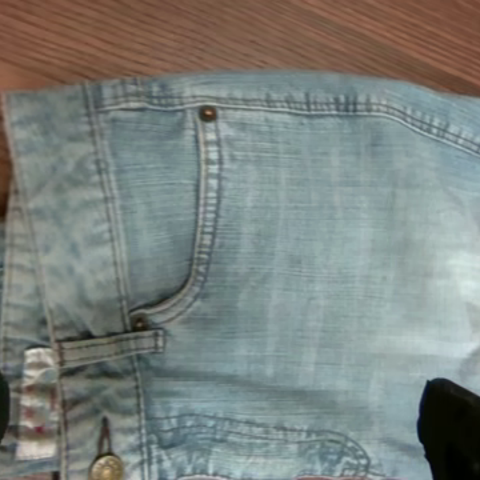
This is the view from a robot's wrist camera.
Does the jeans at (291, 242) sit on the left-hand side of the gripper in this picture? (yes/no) No
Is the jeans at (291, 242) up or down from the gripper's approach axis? Down
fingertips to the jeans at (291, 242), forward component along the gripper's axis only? 5.5 in
